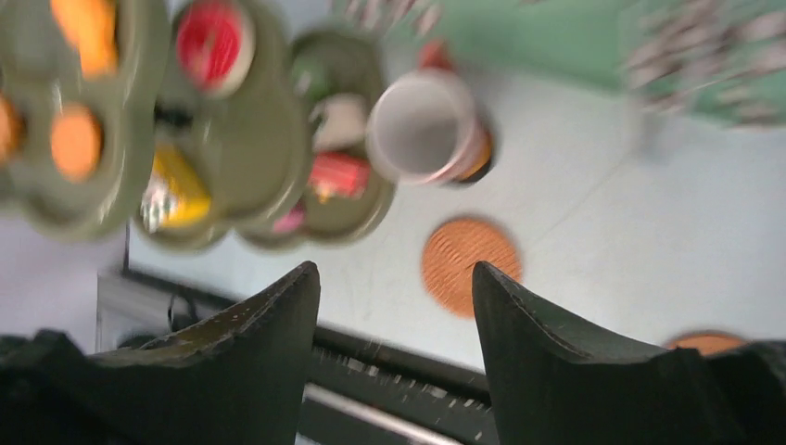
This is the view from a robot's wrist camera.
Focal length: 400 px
Which vertical rule-of-thirds line is the round orange pastry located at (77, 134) nearer to: left or right?
left
Of two statements, 'the round orange pastry is left of the centre' and 'the round orange pastry is right of the centre', which is true, the first or the second?
the first
